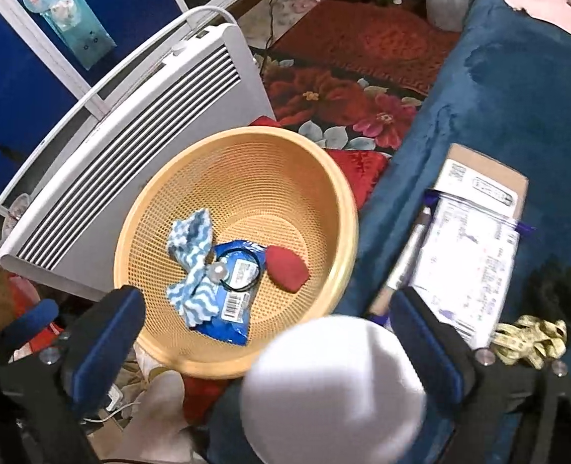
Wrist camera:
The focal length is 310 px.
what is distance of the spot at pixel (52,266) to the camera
21.8 inches

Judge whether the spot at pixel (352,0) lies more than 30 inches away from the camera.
yep

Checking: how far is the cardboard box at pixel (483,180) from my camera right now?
8.7 inches

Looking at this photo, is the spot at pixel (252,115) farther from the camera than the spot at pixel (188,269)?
yep

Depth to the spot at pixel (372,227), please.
13.0 inches

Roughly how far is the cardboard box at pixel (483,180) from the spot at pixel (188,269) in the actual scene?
12.3 inches

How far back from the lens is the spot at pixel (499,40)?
15.2 inches

